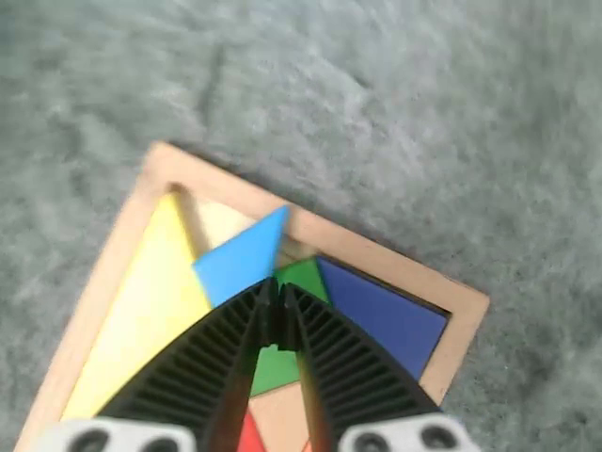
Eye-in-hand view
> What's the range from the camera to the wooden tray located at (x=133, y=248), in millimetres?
I'd say 141 millimetres.
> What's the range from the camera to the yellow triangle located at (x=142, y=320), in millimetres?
I'd say 143 millimetres.
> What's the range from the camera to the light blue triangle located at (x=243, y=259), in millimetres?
I'd say 138 millimetres.
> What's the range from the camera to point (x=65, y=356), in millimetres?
I'd say 142 millimetres.
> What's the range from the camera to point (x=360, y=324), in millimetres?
I'd say 145 millimetres.
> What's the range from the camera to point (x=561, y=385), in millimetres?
I'd say 154 millimetres.
